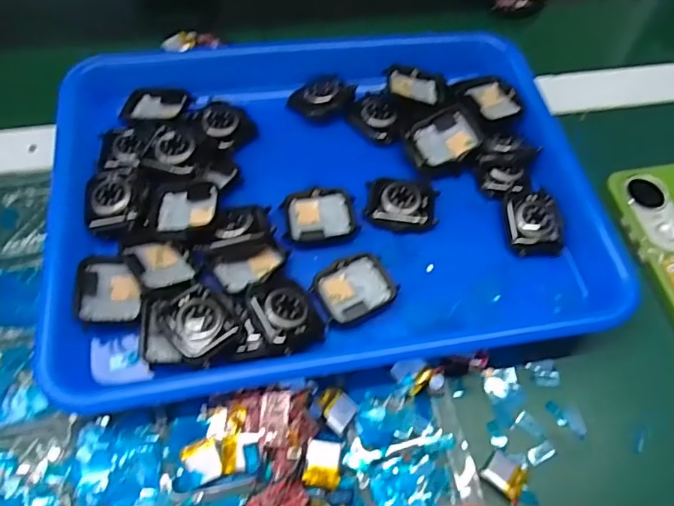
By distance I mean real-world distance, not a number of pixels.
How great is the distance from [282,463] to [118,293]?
0.133 metres

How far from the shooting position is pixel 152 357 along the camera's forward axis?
28.3cm

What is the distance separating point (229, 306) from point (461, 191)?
0.551ft

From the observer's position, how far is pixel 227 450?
271 millimetres

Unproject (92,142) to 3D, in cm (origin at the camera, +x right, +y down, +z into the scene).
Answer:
(-16.0, -7.2, 35.1)

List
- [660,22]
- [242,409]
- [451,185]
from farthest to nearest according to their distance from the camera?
1. [660,22]
2. [451,185]
3. [242,409]

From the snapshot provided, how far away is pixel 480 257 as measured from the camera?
0.332 meters

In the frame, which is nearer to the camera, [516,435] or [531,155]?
[516,435]

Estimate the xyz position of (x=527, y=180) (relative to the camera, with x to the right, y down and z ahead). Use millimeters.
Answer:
(129, -49, 362)

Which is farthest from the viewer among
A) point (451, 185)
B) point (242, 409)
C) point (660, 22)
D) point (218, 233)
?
point (660, 22)

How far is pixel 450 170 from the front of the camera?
1.168 ft

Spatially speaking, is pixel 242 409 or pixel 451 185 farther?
pixel 451 185

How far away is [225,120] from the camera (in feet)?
1.189

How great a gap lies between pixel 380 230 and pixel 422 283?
0.043 meters

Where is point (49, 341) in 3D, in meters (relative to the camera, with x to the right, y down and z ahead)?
(-0.146, 0.045, 0.272)

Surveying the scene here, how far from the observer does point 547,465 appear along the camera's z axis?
292mm

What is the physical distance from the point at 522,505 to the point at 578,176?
0.653 ft

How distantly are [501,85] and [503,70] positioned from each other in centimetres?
1.9

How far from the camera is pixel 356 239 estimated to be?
33.3 cm

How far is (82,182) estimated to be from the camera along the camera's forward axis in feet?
1.076

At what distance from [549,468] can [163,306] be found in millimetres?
228

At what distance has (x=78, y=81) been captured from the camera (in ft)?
1.164

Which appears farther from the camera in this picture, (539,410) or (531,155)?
(531,155)
